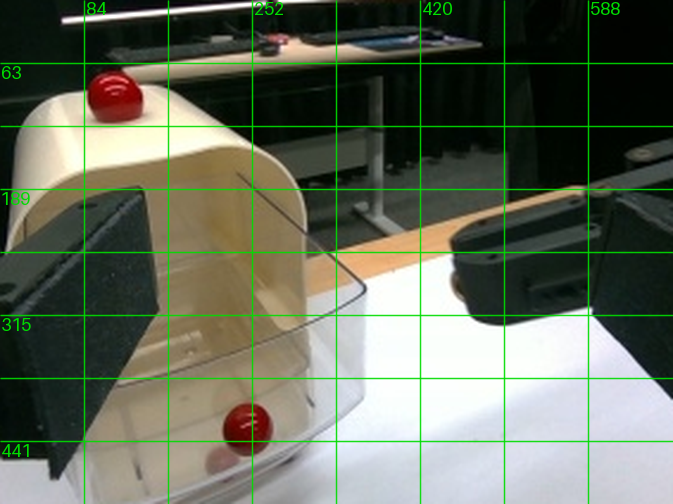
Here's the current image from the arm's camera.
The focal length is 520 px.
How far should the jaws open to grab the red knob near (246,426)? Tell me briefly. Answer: My estimate is 1.6 centimeters.
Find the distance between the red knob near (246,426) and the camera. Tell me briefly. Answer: Its depth is about 17.3 centimeters.
